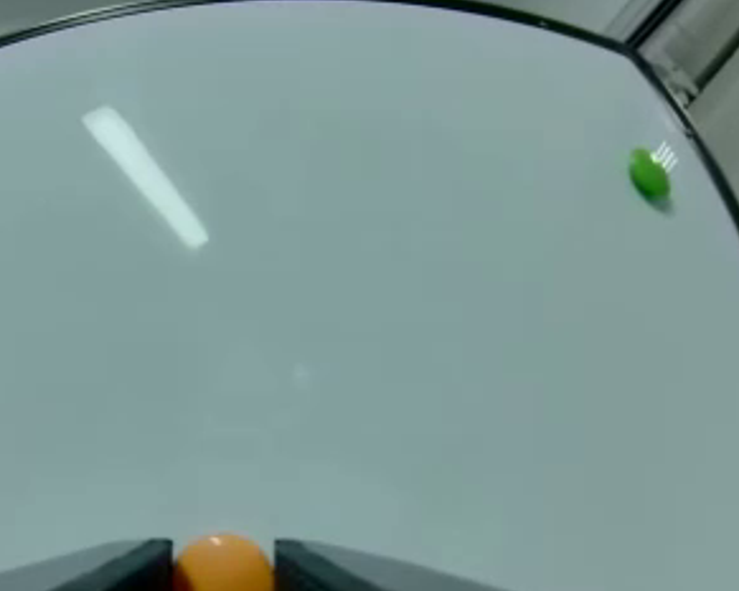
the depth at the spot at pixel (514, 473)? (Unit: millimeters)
126 mm

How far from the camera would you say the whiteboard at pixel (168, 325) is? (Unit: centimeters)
11.8 cm

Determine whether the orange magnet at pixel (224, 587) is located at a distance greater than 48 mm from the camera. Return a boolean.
true

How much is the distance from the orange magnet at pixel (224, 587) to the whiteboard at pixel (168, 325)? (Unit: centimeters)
8.8 cm

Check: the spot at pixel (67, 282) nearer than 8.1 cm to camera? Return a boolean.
false

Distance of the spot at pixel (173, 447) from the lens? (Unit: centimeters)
10.1 cm

